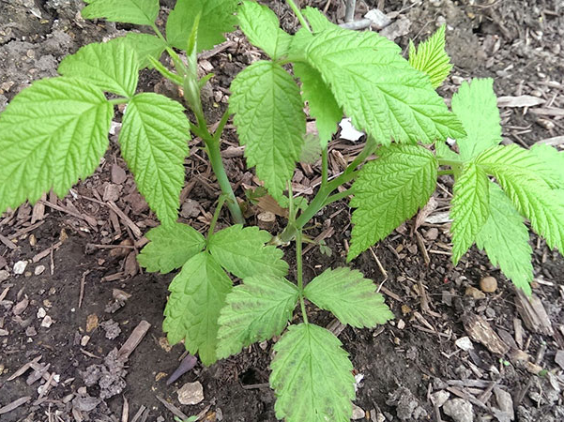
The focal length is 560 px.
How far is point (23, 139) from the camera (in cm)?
20.9
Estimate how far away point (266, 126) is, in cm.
23.0
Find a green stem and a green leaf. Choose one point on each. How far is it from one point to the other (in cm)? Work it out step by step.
Green stem: at (300, 272), depth: about 28.5 cm
Green leaf: at (39, 146), depth: about 21.0 cm
Offset in the image plane: about 11.4 cm
Depth offset = 28.5 - 21.0 = 7.5 cm
Total distance = sqrt(offset in the image plane^2 + depth offset^2) = sqrt(11.4^2 + 7.5^2) = 13.6 cm
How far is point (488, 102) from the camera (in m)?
0.301
